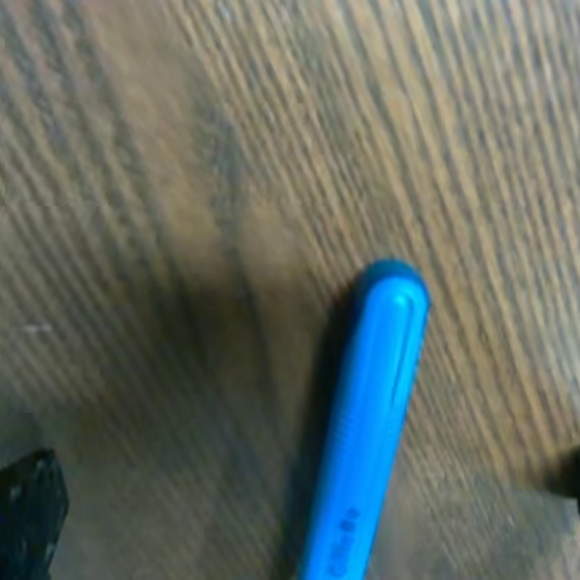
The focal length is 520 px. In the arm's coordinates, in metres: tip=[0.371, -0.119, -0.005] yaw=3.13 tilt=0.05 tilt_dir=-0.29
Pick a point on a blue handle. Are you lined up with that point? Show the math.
Blue handle: at (366, 403)
Going straight down, the gripper lands at: (308, 480)
Offset right in the image ≈ 0.010 m
Offset up in the image ≈ 0.020 m
Image right, in the arm's axes = (cos(yaw), sin(yaw)) = (cos(3.13), sin(3.13)) = (-1.000, 0.012)
Image up, in the arm's axes = (-sin(yaw), cos(yaw)) = (-0.012, -1.000)
Move = offset right × image right + offset up × image up = 0.010 × (-1.000, 0.012) + 0.020 × (-0.012, -1.000) = (-0.010, -0.020) m
Target = tip + move = (0.371, -0.119) + (-0.010, -0.020) = (0.361, -0.139) m
Distance to move = √((-0.010)² + (-0.020)²) = 0.022 m
Lined up (within 0.02 m)? 0.022 ≥ 0.02, so no
